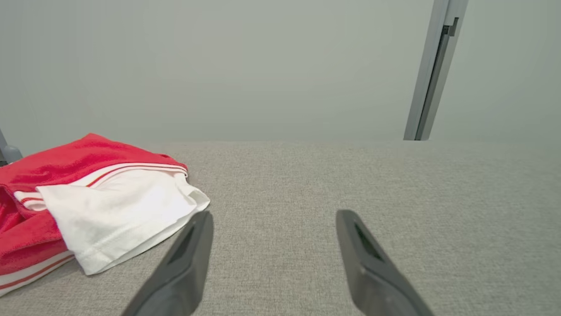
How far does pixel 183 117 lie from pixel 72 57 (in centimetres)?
24.2

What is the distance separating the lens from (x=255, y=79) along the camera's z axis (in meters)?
0.650

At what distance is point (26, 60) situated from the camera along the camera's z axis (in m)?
0.629

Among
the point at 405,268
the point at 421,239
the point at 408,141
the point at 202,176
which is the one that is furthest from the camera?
the point at 408,141

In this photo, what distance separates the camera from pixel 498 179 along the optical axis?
0.325 meters

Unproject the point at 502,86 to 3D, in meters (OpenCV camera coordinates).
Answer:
(0.468, -0.151, 0.656)

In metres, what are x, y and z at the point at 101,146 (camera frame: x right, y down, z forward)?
(-0.177, -0.011, 0.308)

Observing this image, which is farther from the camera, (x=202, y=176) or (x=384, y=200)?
(x=202, y=176)

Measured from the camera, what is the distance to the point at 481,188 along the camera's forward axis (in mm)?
308

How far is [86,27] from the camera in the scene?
1.973 ft

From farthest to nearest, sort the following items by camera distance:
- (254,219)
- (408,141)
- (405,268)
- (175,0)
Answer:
(175,0) > (408,141) > (254,219) > (405,268)

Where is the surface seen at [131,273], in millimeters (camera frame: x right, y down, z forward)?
(-108, 83, 221)

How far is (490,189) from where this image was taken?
0.306 m

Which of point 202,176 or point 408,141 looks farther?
point 408,141

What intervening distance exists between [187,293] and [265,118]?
0.628 meters

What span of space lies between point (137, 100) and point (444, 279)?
2.153ft

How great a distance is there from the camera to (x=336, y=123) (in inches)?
27.36

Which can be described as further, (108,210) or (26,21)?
(26,21)

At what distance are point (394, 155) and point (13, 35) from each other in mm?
738

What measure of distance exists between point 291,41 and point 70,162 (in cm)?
45.8

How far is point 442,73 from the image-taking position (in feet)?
2.134

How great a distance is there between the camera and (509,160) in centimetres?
36.9

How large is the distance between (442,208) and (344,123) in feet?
1.424
